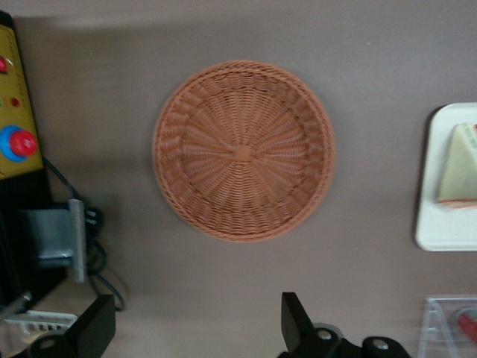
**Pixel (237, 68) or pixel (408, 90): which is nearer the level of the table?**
pixel (408, 90)

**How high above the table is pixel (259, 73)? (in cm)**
about 5.7 centimetres

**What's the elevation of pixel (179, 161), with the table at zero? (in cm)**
about 1.8 centimetres

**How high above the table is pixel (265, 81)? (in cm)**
about 4.5 centimetres

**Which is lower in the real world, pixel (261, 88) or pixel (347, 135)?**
pixel (347, 135)

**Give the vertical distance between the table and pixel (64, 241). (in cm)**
about 8.2 centimetres

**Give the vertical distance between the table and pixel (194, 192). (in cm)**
about 1.8 centimetres

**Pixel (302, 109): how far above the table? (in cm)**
about 3.8 centimetres

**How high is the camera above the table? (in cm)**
about 51.5 centimetres

